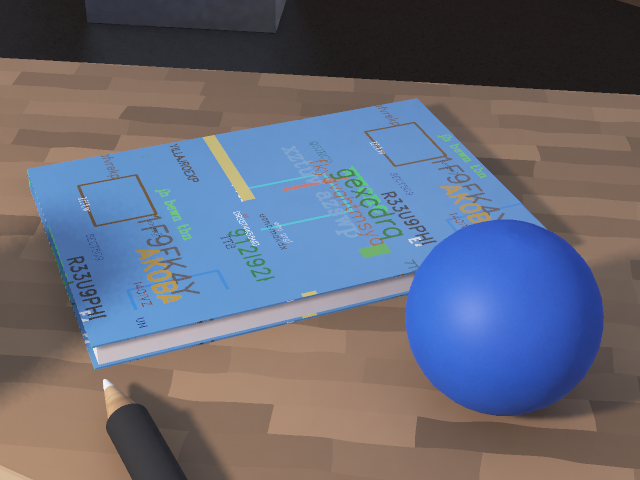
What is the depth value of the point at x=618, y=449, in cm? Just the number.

41.3

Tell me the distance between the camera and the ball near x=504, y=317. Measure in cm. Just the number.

38.3

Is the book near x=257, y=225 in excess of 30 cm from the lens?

yes

